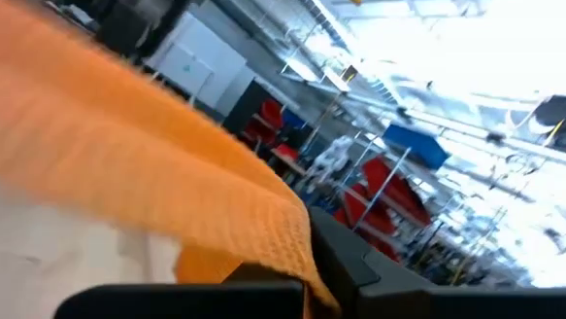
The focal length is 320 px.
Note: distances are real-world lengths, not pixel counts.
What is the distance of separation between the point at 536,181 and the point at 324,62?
10.510 ft

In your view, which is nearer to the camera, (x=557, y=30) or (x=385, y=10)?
(x=557, y=30)

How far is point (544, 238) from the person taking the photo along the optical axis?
3.71 metres

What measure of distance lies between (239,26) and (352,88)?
6.538 ft

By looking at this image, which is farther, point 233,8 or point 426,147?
point 233,8

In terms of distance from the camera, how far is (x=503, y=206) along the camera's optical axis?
12.842 ft

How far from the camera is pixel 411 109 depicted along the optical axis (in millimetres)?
4644

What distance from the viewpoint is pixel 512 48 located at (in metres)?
3.11

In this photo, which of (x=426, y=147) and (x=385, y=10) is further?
(x=385, y=10)

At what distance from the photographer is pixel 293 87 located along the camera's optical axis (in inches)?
202.97

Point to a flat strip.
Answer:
(130, 172)

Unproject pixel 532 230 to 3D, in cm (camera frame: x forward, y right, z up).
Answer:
(377.6, 297.9, -85.3)

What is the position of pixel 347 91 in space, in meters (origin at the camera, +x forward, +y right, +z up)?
(5.082, 1.023, 1.082)

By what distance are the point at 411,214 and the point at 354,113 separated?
7.554 ft

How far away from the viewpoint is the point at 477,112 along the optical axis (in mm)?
3990

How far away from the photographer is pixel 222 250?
2.76 inches

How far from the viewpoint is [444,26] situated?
3.45 meters

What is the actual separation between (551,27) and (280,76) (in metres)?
3.32
